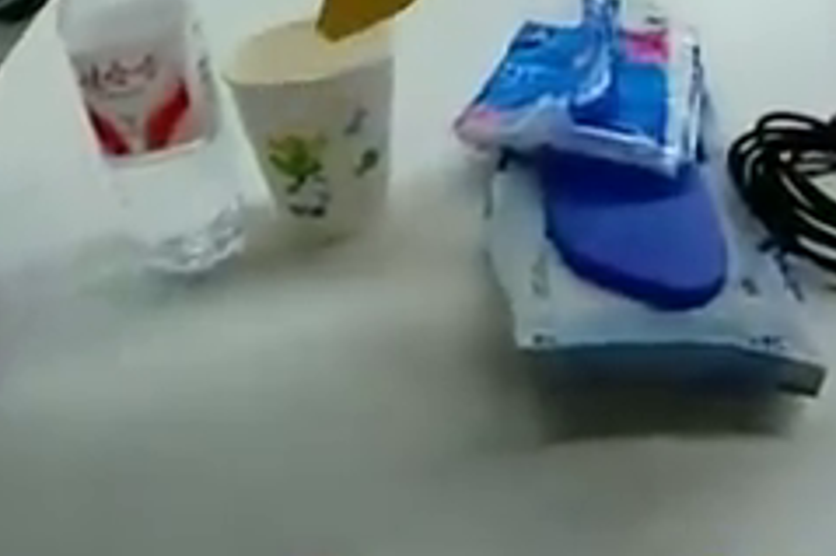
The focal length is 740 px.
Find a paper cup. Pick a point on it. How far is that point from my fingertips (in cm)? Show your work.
Where the fingertips would meet: at (513, 537), depth ~ 12.4 cm
Paper cup: at (313, 117), depth ~ 27.1 cm
Forward = object depth - fingertip depth = 27.1 - 12.4 = 14.7 cm
Right of the fingertips ~ -8.0 cm
Down from the fingertips ~ -10.2 cm
Distance = sqrt(forward**2 + right**2 + down**2) = sqrt(14.7**2 + (-8.0)**2 + (-10.2)**2) = 19.6 cm
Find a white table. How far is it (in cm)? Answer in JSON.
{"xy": [438, 470], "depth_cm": 22.7}
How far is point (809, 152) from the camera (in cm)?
36.5
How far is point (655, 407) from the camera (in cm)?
24.6
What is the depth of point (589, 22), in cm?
37.3
